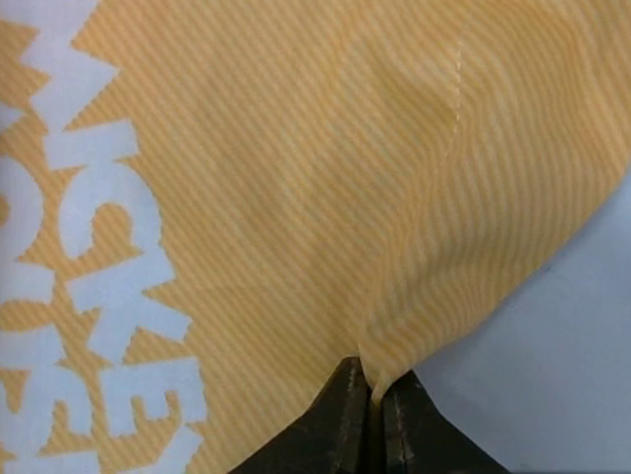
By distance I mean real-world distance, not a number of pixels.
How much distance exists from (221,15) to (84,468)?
0.349ft

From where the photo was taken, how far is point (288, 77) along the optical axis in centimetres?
14.6

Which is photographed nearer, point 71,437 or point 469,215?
point 469,215

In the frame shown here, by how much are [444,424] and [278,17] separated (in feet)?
0.308

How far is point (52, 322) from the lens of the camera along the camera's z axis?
15.5cm

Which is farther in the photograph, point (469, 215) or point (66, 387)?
point (66, 387)

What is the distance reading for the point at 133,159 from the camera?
15.1cm

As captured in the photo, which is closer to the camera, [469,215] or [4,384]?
[469,215]

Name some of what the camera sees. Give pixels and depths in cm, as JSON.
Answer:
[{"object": "cloth", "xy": [265, 133], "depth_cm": 14.6}]

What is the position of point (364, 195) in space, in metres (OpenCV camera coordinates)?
(0.011, -0.009, 0.142)

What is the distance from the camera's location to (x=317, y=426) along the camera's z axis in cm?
9.9

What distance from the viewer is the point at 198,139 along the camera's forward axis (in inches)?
5.81

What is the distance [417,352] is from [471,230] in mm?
27

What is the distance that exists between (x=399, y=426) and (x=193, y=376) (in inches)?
2.65

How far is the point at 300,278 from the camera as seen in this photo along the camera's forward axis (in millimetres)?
144

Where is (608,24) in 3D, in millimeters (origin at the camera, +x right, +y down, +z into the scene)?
(62, -45, 136)

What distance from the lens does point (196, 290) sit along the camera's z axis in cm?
15.0

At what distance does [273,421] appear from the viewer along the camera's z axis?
148 mm
